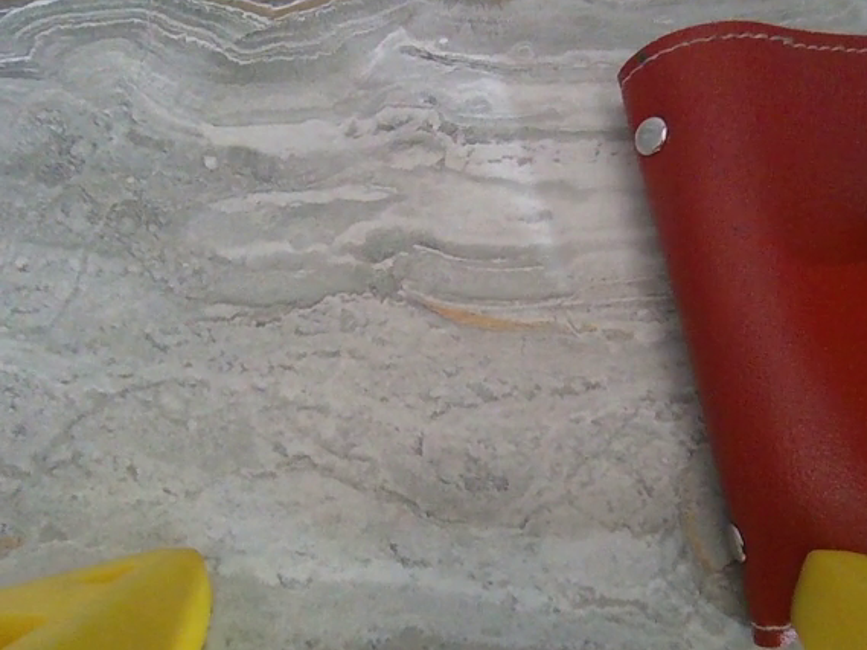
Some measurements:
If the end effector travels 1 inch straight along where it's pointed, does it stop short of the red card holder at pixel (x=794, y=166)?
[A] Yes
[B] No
A
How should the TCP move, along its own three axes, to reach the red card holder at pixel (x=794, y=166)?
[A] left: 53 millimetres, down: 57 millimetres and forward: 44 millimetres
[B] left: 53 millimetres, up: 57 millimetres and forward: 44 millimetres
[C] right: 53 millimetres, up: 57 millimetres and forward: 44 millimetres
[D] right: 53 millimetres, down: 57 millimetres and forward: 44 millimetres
C
